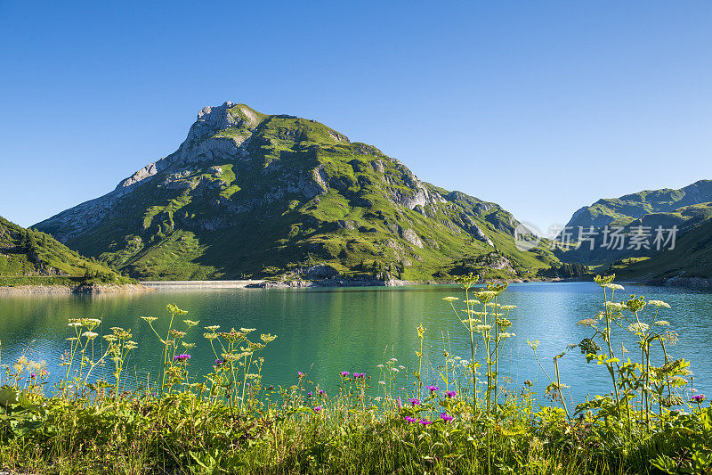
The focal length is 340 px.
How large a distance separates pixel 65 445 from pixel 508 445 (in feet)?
26.2

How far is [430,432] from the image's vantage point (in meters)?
5.94

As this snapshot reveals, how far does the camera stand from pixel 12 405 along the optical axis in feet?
21.7

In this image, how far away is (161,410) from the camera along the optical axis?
6930mm

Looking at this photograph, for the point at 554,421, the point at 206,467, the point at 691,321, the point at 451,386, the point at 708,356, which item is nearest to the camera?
the point at 206,467

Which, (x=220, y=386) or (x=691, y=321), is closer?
(x=220, y=386)

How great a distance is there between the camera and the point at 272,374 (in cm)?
3303

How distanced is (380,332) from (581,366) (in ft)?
95.1

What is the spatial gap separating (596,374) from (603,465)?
32597 millimetres

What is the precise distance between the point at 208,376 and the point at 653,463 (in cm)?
781

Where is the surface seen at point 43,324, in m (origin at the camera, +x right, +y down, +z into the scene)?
(-60.03, 16.74, 65.25)

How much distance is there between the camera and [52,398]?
7605 millimetres

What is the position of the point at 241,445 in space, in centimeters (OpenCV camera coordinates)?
(-203, 368, 604)

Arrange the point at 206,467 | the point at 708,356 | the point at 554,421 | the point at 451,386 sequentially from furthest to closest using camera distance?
1. the point at 708,356
2. the point at 451,386
3. the point at 554,421
4. the point at 206,467

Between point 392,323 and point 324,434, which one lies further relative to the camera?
point 392,323

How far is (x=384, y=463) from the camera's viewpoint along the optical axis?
18.5ft

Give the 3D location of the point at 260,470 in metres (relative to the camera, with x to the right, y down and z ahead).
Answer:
(-1.55, 3.77, 5.50)

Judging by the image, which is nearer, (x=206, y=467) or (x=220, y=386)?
(x=206, y=467)

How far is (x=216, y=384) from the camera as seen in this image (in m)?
7.51

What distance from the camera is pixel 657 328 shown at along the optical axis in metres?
55.2

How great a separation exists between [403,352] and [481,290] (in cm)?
3774

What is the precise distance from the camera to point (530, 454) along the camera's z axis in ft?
17.1

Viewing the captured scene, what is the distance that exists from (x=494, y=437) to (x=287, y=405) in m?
4.42
